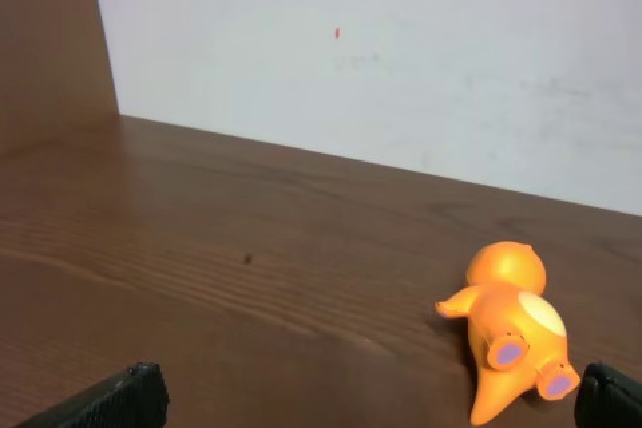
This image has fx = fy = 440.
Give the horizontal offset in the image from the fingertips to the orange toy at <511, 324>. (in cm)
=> 9.3 cm to the right to line up with the orange toy at <511, 324>.
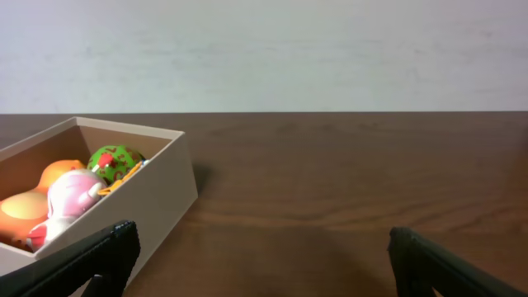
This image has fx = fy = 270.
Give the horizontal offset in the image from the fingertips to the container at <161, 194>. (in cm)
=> 11.4 cm to the left to line up with the container at <161, 194>.
